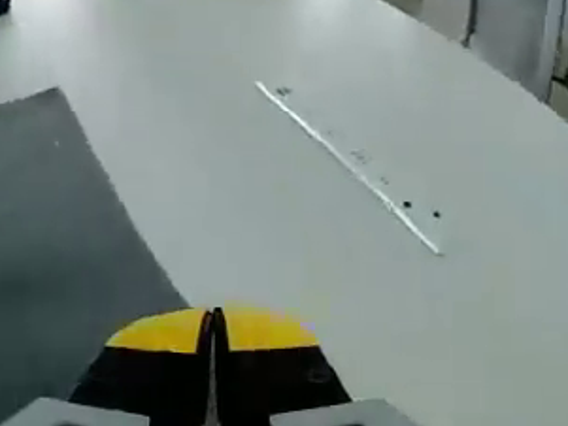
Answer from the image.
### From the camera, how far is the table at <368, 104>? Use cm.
48.6 cm

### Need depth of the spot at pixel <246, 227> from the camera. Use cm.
30.7 cm

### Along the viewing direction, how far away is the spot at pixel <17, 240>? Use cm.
23.0 cm

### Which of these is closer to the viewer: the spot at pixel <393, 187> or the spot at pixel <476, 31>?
The spot at pixel <393, 187>

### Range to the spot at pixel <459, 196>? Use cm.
41.0 cm

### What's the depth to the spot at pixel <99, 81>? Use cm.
37.3 cm

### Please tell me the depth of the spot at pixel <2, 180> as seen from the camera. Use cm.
25.5 cm

